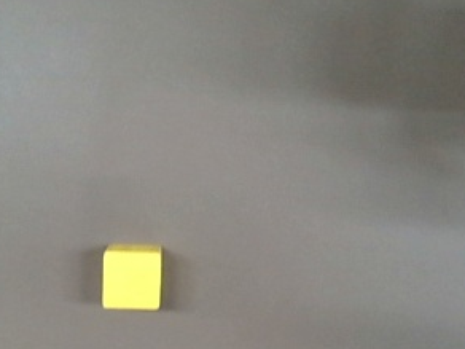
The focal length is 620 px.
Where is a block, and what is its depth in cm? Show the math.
Pixel: (132, 279)
Opposite edges: (133, 244), (133, 309)
Size in pixels = 309 - 244 = 65 px
Physical size ≈ 5.6 cm
Distance from the camera = focal length · physical size / size in pixels = 620 · 5.6 / 65 = 53.4 cm
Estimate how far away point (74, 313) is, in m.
0.587
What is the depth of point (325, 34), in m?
0.548
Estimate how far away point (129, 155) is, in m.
0.565
